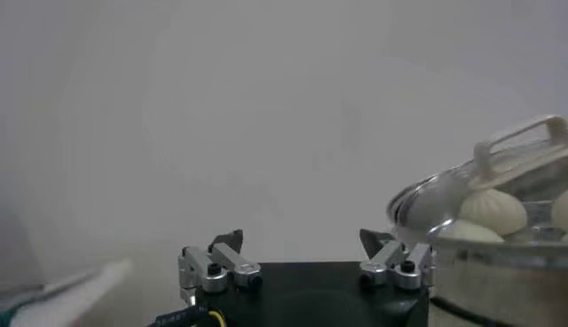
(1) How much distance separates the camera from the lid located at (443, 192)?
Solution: The lid located at (443, 192) sits about 41.7 centimetres away.
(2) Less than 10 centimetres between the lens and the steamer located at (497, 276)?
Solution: Nope
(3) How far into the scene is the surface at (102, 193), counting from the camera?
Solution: 63.5 centimetres.
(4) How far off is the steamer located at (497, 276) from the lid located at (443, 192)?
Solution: roughly 22.2 centimetres
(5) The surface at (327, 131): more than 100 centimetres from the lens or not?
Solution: Nope
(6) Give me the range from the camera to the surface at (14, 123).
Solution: I'd estimate 63.0 centimetres.
